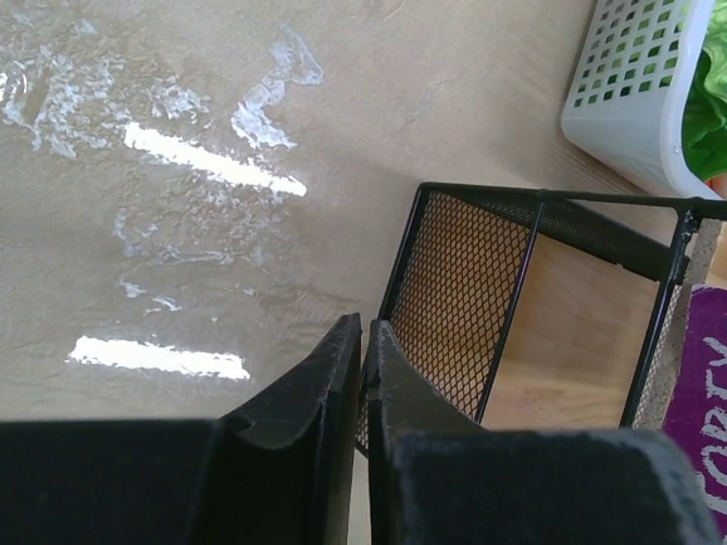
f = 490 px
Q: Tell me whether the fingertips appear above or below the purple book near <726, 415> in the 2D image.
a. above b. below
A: a. above
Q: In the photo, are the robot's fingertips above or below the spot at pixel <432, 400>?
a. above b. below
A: a. above
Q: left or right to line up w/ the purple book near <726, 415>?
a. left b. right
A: b. right
